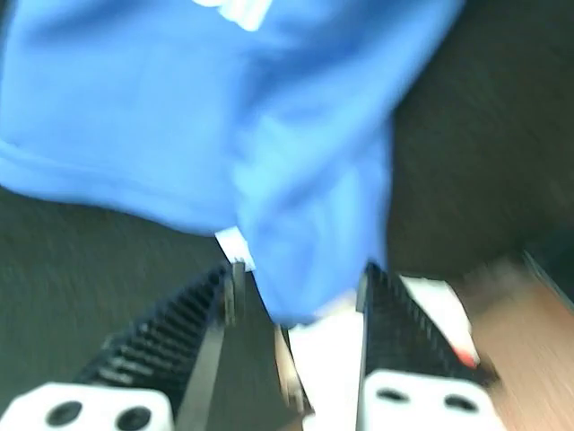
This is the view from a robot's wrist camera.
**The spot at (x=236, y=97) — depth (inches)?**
6.7 inches

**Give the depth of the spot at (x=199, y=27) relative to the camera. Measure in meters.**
0.158 meters

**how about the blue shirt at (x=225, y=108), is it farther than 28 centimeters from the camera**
nope

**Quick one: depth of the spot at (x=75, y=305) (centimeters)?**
21.0 centimeters

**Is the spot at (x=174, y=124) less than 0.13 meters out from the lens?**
nope

